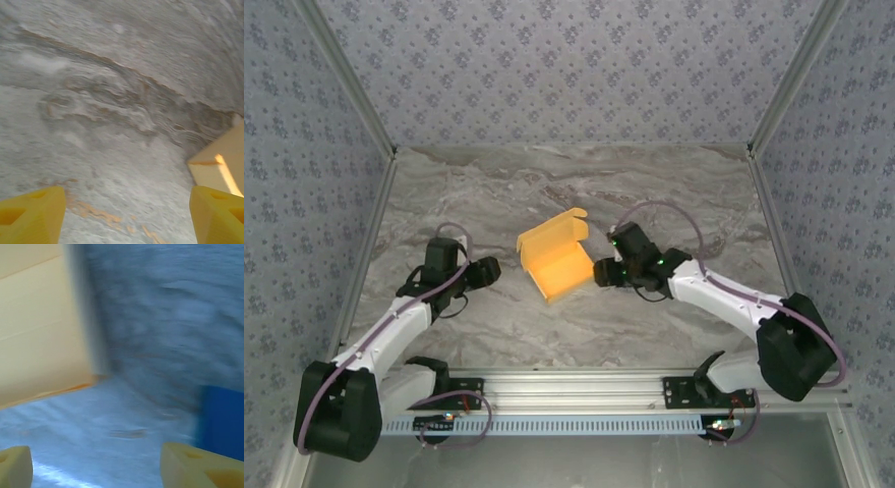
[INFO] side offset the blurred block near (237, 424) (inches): 3 right
